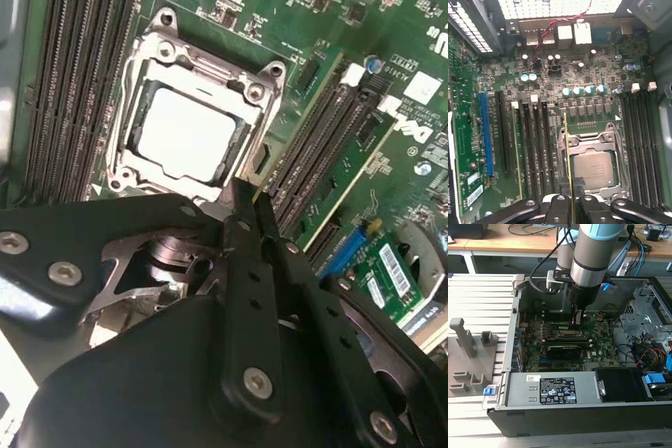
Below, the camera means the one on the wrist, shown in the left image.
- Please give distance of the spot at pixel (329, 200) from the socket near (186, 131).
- 0.081 metres
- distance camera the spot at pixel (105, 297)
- 0.097 metres
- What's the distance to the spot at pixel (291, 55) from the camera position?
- 0.173 metres
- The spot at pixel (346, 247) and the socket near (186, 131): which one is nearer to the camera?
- the socket near (186, 131)
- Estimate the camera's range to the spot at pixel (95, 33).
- 0.172 metres
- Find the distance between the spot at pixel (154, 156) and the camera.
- 0.199 metres
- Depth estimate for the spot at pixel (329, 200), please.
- 0.191 metres
